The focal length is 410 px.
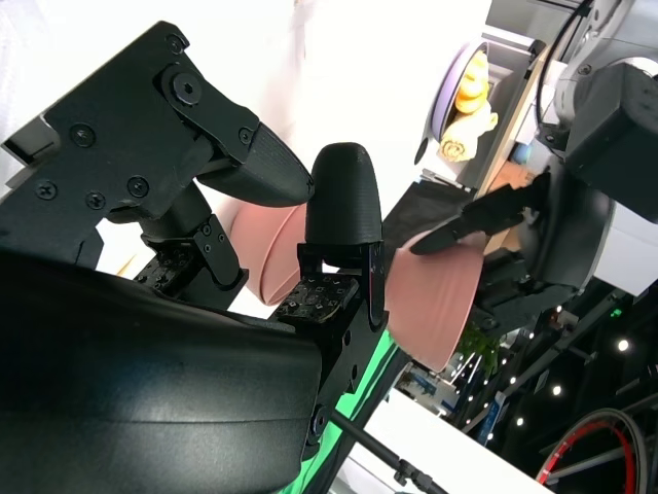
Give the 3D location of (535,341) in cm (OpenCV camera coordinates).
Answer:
(224.5, 100.5, 445.0)

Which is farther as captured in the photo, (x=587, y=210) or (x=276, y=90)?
(x=276, y=90)

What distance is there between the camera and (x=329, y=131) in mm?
451

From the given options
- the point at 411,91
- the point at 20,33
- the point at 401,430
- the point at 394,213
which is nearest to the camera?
the point at 20,33

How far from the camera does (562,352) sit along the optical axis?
4342 mm

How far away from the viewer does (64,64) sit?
0.596 ft

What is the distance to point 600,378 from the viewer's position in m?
4.000

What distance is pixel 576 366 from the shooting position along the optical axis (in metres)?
4.234

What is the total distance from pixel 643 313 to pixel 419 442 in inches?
126.57

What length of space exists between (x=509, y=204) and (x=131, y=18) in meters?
0.255

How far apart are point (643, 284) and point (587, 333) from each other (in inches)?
100.60

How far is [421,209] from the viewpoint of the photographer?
3.614ft

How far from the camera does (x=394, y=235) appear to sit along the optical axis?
3.436ft

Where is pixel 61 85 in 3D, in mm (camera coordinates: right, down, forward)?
(-125, -76, 185)

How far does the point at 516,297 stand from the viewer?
285 mm

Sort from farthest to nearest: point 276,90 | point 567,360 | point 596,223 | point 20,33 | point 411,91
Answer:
point 567,360 > point 411,91 > point 276,90 > point 596,223 > point 20,33

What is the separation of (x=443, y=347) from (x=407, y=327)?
0.032m

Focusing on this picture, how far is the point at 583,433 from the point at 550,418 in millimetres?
605

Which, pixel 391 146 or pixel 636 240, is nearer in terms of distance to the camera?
pixel 391 146

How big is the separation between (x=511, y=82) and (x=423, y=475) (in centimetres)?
166.9

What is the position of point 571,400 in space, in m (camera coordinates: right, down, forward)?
(2.495, 1.572, 4.183)

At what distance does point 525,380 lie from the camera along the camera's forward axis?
4.496 m
